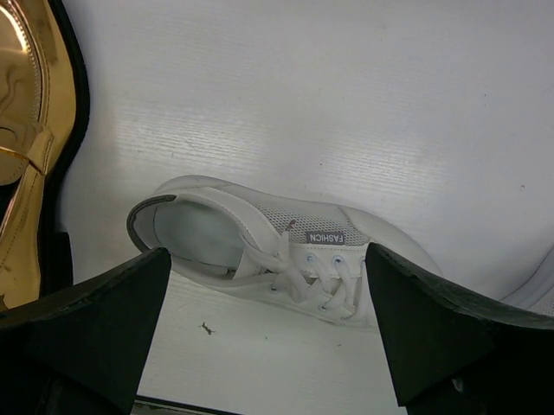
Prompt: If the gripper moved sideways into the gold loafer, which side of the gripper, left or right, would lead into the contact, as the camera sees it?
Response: left

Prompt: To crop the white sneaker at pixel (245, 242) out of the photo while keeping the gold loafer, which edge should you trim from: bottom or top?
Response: bottom

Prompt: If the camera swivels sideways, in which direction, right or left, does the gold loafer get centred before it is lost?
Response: left

